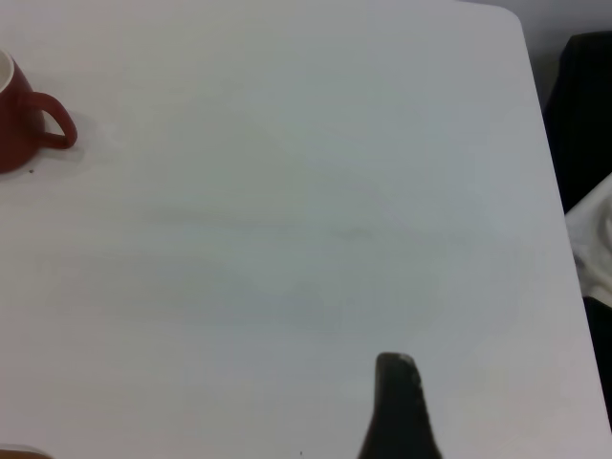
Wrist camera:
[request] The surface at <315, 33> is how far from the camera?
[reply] Somewhere near 64.9 centimeters.
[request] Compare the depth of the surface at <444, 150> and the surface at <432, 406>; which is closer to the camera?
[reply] Going with the surface at <432, 406>.
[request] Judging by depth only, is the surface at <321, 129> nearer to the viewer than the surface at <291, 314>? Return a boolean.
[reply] False
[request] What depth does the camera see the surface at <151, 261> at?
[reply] Around 49.1 centimeters.
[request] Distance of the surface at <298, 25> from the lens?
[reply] 65.4 centimeters from the camera.
